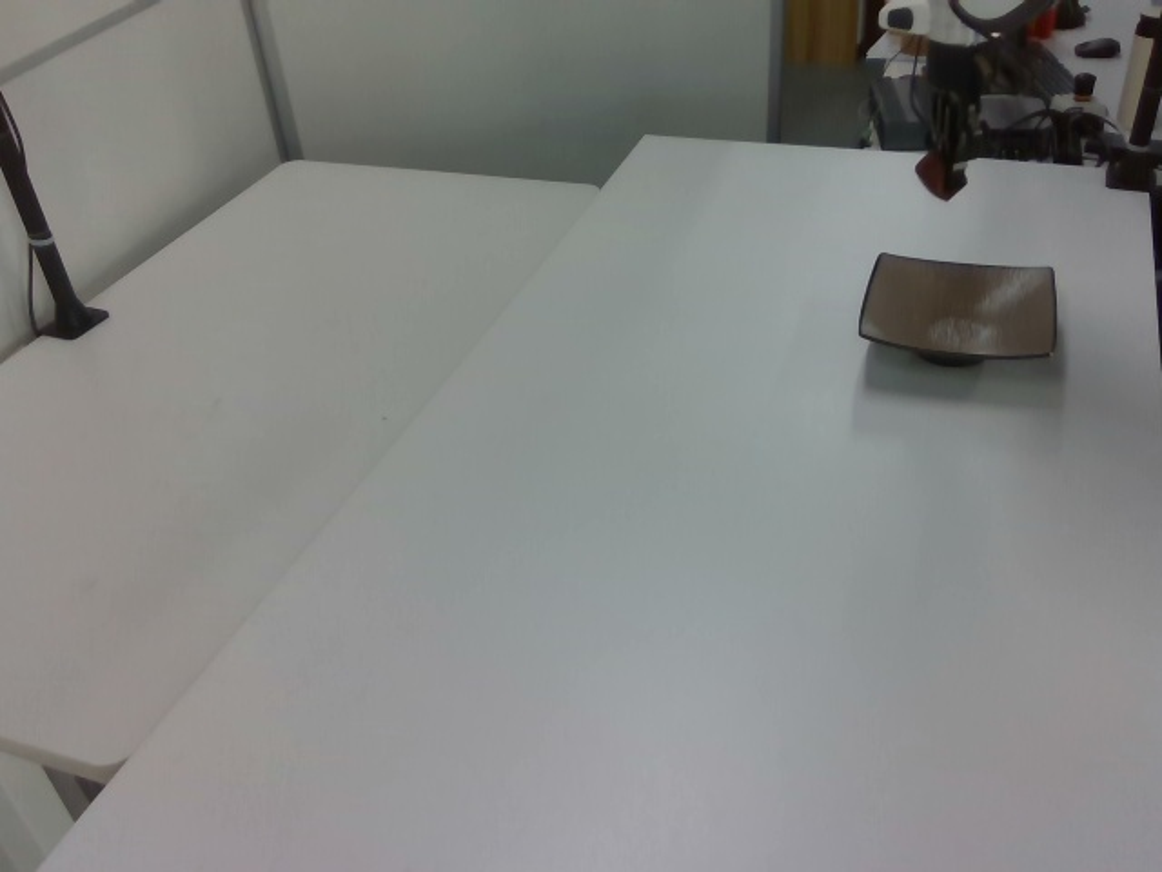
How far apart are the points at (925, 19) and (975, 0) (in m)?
0.154
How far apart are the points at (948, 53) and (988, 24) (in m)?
0.152
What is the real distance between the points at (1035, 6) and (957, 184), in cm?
30.8
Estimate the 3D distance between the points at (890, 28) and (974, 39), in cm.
9.7
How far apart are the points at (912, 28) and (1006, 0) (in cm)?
19.3
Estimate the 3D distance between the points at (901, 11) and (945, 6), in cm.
5.7
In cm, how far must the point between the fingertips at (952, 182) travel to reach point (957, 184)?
1.9
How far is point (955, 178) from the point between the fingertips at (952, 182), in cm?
2.5
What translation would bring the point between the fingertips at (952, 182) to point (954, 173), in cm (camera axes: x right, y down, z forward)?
-0.8, -0.4, -2.9
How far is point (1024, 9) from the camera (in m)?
1.014
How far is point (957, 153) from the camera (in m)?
1.249
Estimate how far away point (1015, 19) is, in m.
1.026
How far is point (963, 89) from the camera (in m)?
1.205
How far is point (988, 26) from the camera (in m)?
1.044
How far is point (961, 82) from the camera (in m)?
1.200
